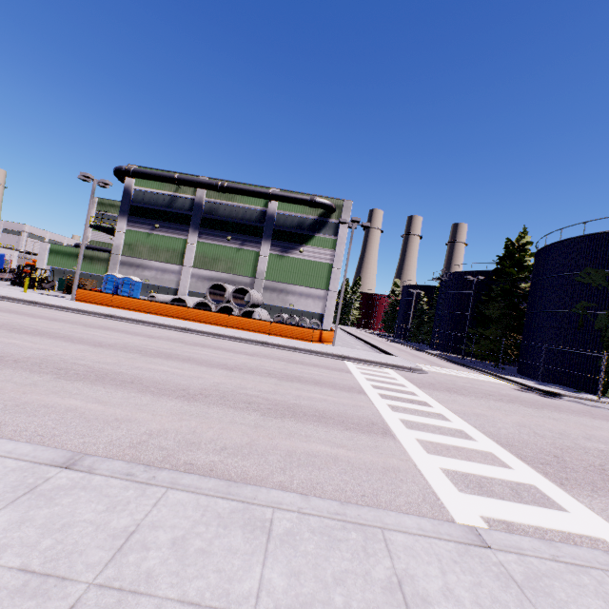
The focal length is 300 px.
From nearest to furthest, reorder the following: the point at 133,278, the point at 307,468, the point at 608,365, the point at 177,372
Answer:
the point at 307,468
the point at 177,372
the point at 608,365
the point at 133,278

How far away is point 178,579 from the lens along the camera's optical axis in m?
2.46

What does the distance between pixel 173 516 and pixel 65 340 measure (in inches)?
441

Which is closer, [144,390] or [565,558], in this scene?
[565,558]

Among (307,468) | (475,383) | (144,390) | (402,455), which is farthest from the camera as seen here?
(475,383)

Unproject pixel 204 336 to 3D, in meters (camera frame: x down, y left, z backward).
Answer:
(1.97, 6.20, -18.81)

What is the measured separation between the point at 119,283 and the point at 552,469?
118ft

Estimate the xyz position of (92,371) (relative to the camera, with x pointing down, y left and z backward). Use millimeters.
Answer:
(1809, 5709, -8211)

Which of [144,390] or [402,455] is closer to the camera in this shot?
[402,455]

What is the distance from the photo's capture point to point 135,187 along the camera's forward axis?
33.6 m

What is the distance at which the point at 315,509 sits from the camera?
141 inches

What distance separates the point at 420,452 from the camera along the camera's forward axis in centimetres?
656

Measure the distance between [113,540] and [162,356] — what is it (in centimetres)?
944

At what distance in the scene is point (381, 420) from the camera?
832 cm

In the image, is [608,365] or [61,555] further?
[608,365]

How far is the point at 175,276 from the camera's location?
3325 cm

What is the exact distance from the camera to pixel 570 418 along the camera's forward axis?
13.1m

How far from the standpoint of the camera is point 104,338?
12.9 meters

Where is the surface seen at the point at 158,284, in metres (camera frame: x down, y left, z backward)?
(-2.13, 15.95, -33.25)

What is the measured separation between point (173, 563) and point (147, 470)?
1466 millimetres

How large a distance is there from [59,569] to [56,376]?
21.2ft

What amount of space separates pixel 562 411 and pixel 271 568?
17229 millimetres

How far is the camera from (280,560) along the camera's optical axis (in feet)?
9.21
